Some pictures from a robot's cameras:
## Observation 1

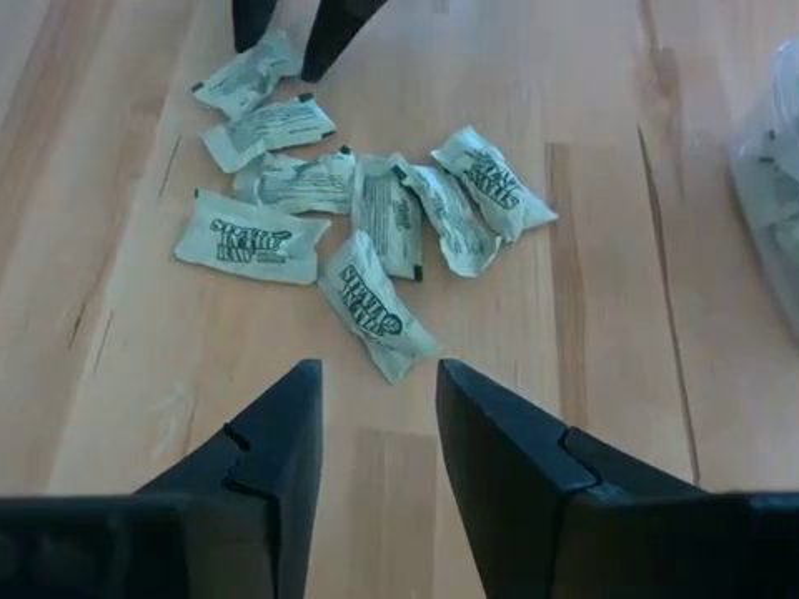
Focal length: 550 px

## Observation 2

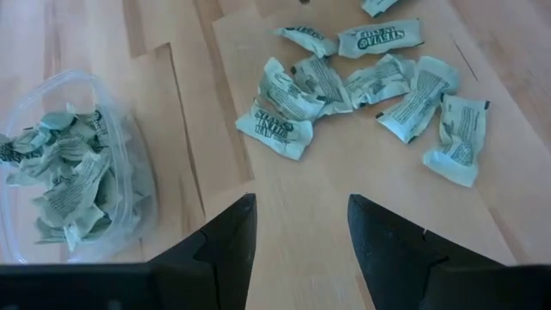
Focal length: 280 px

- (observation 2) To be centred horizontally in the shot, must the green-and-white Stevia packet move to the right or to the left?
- Left.
